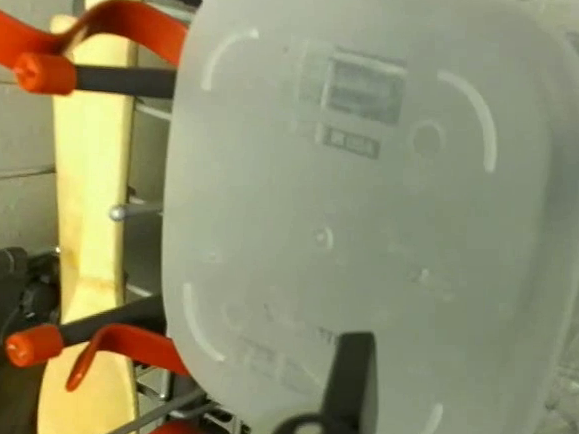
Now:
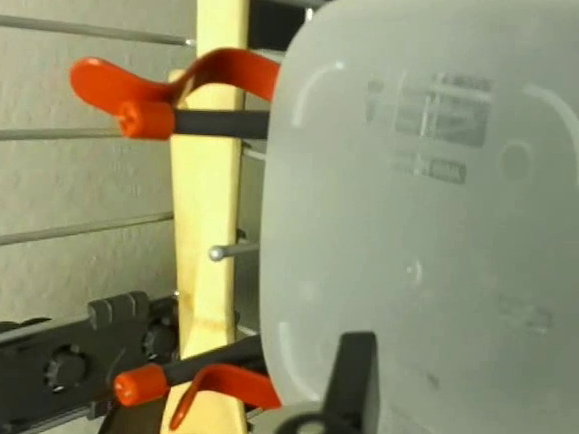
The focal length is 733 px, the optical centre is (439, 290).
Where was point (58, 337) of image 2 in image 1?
out of view
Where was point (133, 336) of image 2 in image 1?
[10, 294]
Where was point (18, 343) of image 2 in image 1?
out of view
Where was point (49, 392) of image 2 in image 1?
out of view
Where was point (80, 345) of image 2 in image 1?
out of view
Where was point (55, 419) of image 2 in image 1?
out of view
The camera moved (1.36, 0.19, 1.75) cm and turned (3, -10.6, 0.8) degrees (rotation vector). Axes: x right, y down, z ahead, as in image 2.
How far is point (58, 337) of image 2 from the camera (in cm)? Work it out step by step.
In image 1: out of view, so can't triangulate
Depth by eye ≈ 32.6 cm
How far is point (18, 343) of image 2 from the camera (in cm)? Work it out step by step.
In image 1: out of view, so can't triangulate
Depth by eye ≈ 31.1 cm
